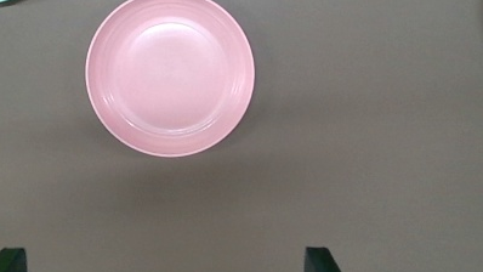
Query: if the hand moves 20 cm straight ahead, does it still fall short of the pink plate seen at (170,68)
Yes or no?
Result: yes
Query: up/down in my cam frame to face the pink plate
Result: up
